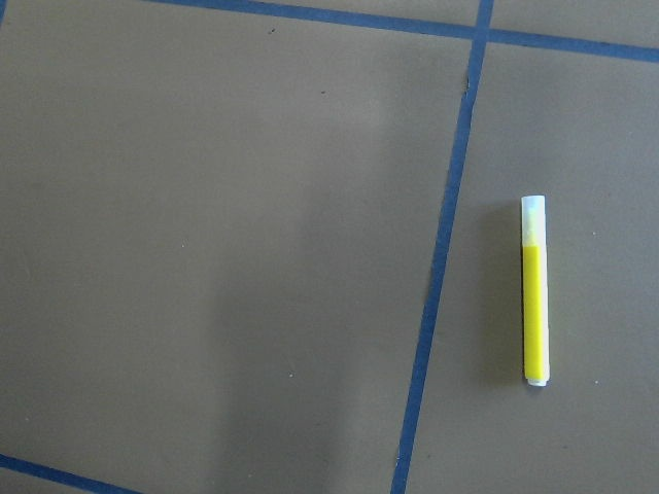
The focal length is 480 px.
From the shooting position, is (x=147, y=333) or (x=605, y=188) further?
(x=147, y=333)

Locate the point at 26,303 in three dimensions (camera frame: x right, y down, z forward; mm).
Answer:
(-250, 47, 389)

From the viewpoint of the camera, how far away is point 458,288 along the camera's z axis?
1.143 feet

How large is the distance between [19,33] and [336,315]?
361 millimetres

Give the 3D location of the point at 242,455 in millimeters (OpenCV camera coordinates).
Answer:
(-67, 159, 361)

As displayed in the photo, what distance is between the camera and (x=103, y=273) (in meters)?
0.382

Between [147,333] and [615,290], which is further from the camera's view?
[147,333]

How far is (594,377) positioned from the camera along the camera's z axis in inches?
13.15

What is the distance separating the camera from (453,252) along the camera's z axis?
35.0 centimetres

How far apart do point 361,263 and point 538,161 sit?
14.8 cm

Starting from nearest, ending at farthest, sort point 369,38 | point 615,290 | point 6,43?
point 615,290 < point 369,38 < point 6,43

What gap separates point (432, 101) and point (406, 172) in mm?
57

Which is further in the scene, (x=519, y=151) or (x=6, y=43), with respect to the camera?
(x=6, y=43)

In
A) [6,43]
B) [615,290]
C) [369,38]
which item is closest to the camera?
[615,290]

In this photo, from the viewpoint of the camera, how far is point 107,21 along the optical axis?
15.52 inches

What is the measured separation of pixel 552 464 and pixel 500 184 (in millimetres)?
202

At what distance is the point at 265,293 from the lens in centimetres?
36.5

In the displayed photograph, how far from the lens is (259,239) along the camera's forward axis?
368mm

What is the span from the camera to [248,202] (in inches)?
14.60

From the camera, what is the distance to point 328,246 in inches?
14.23

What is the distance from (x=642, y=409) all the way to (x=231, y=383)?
0.295m

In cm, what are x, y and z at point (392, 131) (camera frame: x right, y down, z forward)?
(4.7, -8.6, 36.0)

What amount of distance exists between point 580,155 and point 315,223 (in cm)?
19.8
